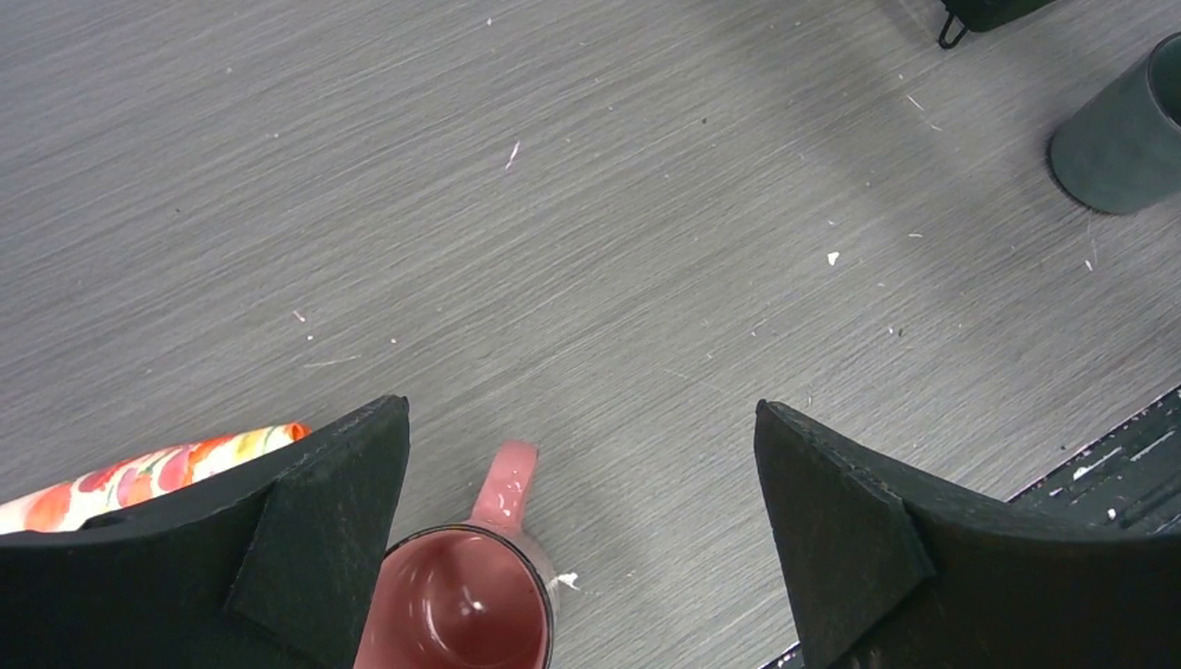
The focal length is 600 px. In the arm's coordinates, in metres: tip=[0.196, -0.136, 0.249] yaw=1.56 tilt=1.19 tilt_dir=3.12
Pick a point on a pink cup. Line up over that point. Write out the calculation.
Pink cup: at (465, 598)
Spot straight below the gripper: (577, 487)
Offset right in the picture ≈ -0.064 m
Offset up in the picture ≈ -0.064 m
Picture right, in the arm's axes = (cos(yaw), sin(yaw)) = (cos(1.56), sin(1.56)) = (0.011, 1.000)
Picture up, in the arm's axes = (-sin(yaw), cos(yaw)) = (-1.000, 0.011)
Move = offset right * picture right + offset up * picture up = -0.064 * (0.011, 1.000) + (-0.064) * (-1.000, 0.011) = (0.063, -0.065) m
Goal = tip + move = (0.196, -0.136) + (0.063, -0.065) = (0.259, -0.201) m
Distance to move = sqrt(0.063^2 + (-0.065)^2) = 0.091 m
Lined up before moving (within 0.02 m)? 0.091 >= 0.02, so no
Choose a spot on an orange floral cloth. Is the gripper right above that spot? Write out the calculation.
Orange floral cloth: at (145, 477)
Spot straight below the gripper: (577, 487)
Offset right in the picture ≈ -0.240 m
Offset up in the picture ≈ 0.000 m
Picture right, in the arm's axes = (cos(yaw), sin(yaw)) = (cos(1.56), sin(1.56)) = (0.011, 1.000)
Picture up, in the arm's axes = (-sin(yaw), cos(yaw)) = (-1.000, 0.011)
Move = offset right * picture right + offset up * picture up = -0.240 * (0.011, 1.000) + 0.000 * (-1.000, 0.011) = (-0.003, -0.240) m
Goal = tip + move = (0.196, -0.136) + (-0.003, -0.240) = (0.193, -0.376) m
Distance to move = sqrt((-0.003)^2 + (-0.240)^2) = 0.240 m
Lined up (within 0.02 m)? 0.240 >= 0.02, so no
